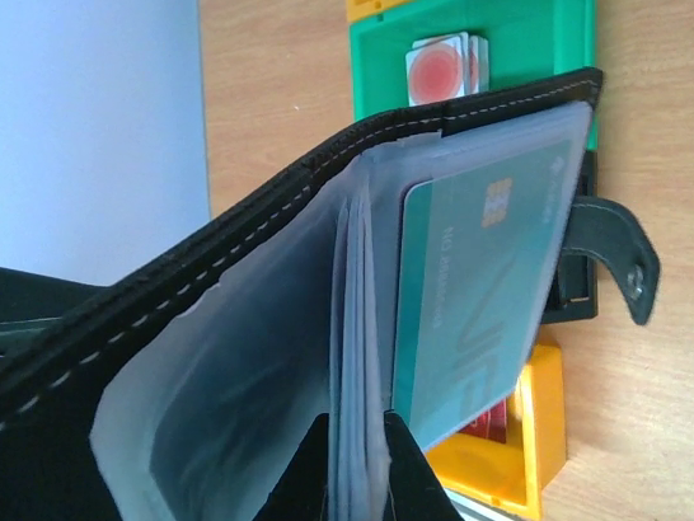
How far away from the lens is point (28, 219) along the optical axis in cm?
64.6

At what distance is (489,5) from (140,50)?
0.56 m

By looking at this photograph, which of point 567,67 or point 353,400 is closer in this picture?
point 353,400

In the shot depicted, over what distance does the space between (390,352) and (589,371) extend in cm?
34.1

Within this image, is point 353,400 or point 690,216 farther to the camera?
point 690,216

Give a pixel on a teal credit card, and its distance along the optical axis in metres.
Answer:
(473, 296), 0.123 metres

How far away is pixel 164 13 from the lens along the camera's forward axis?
0.74 meters

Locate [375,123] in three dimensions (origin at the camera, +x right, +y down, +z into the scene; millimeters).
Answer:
(5, -24, 88)

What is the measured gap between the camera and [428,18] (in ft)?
1.26

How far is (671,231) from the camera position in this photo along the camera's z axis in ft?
1.12

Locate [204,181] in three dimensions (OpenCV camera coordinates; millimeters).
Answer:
(-234, -130, 822)

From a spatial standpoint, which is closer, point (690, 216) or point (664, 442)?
point (690, 216)

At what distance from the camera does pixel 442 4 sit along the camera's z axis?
35.8 centimetres

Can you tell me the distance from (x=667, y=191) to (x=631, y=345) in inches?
4.57

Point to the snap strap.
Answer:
[619, 258]

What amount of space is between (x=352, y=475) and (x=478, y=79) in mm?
393

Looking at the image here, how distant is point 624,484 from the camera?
1.271 ft

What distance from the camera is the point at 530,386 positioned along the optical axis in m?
0.35

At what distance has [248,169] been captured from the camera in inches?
26.39
